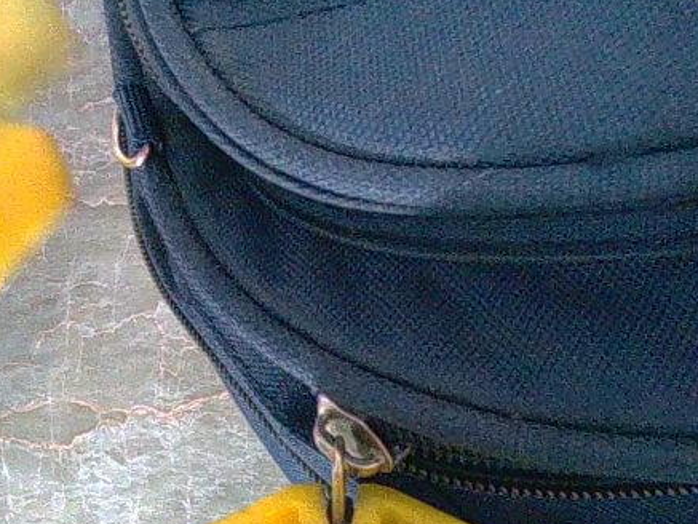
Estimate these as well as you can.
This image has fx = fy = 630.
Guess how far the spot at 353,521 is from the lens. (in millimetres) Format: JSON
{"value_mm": 78}
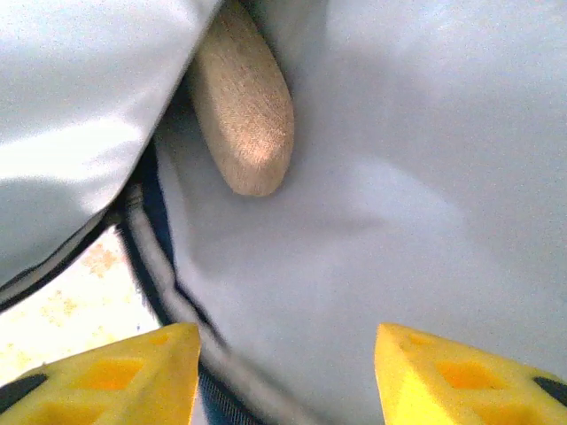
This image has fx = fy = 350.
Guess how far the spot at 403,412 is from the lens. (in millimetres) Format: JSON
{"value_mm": 73}
